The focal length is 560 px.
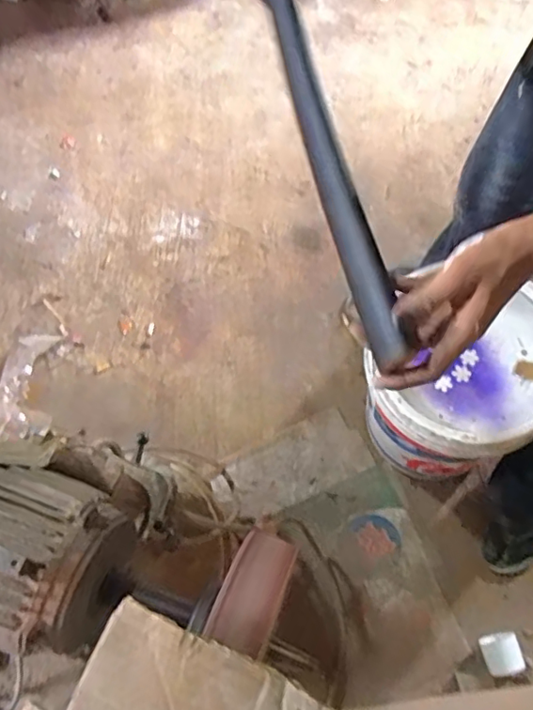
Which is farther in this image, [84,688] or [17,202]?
[17,202]

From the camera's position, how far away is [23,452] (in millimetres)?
485

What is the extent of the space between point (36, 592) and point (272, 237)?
1.097 metres

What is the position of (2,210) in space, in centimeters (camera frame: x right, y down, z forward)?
(-67.7, -37.1, 150.6)

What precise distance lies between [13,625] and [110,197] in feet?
4.175

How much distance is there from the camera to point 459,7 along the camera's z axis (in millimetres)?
1681

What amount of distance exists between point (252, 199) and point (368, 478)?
2.514ft

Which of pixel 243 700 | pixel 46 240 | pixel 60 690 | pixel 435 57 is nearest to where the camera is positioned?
pixel 243 700

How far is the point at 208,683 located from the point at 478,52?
178.4 cm

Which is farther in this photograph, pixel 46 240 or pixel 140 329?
pixel 46 240

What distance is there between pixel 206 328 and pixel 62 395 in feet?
1.146

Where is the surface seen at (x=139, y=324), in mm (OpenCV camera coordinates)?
(-289, -70, 1316)

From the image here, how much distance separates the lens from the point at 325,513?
3.576 feet

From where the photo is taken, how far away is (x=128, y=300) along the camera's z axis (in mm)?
1345

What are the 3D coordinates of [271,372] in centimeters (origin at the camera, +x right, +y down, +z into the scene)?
(1.3, 3.9, 123.2)

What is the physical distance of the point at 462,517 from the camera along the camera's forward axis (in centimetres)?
105.5

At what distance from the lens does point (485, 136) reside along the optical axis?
799mm

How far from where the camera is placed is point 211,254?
4.533 feet

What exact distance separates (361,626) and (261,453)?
1.249ft

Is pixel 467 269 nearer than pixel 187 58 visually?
Yes

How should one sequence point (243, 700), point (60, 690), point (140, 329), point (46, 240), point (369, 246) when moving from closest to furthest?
1. point (243, 700)
2. point (369, 246)
3. point (60, 690)
4. point (140, 329)
5. point (46, 240)

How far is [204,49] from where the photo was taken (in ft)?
5.625

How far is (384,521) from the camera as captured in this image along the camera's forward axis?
1.080 m
